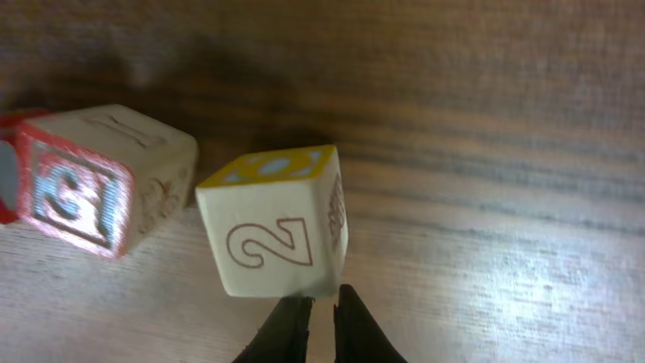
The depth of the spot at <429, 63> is 8.7 cm.
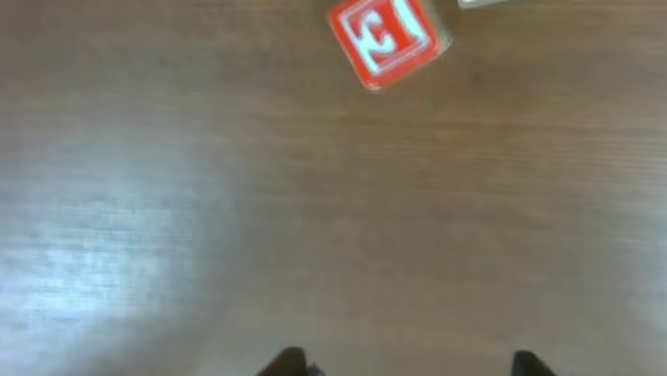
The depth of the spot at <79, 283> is 30.7 cm.
